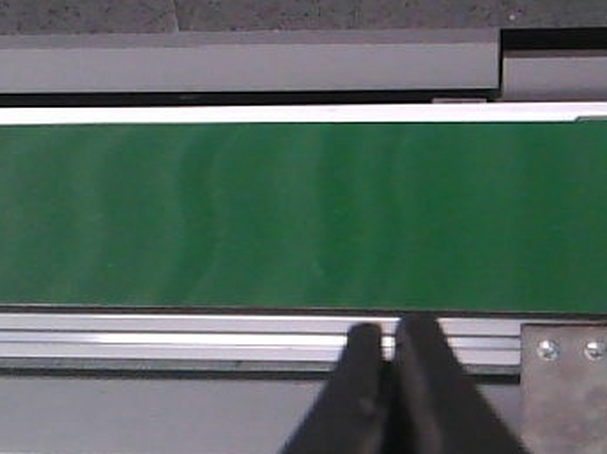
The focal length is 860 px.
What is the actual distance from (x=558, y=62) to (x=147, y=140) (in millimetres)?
296

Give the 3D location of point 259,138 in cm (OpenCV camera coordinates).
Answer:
(-2.2, -4.4, 43.5)

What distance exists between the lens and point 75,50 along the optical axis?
25.52 inches

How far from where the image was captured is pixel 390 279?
32.5 centimetres

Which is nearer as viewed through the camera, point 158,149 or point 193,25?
point 158,149

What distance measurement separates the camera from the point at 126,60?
0.646 metres

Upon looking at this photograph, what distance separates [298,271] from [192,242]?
51 millimetres

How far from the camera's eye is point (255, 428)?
0.378 m

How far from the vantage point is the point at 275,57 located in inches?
24.47

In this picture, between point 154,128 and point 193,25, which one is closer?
point 154,128

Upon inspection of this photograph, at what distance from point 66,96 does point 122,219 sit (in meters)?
0.320

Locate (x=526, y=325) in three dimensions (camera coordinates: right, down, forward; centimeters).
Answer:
(7.7, 3.5, 29.8)

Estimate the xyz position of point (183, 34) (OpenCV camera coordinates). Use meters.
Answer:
(-0.086, -0.138, 0.621)

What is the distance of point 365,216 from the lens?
36.4 centimetres

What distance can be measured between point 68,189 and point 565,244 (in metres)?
0.226

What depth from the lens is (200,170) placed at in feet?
1.359

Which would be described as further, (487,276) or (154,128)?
(154,128)

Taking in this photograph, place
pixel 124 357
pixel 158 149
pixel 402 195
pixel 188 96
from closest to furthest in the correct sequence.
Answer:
1. pixel 124 357
2. pixel 402 195
3. pixel 158 149
4. pixel 188 96

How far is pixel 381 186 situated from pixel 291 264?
0.065 m

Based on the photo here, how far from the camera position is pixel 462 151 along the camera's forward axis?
40.1 cm

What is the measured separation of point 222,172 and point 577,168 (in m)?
0.164

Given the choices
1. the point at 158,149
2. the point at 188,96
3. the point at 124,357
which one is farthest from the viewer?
the point at 188,96

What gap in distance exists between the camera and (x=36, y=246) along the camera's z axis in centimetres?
37.6
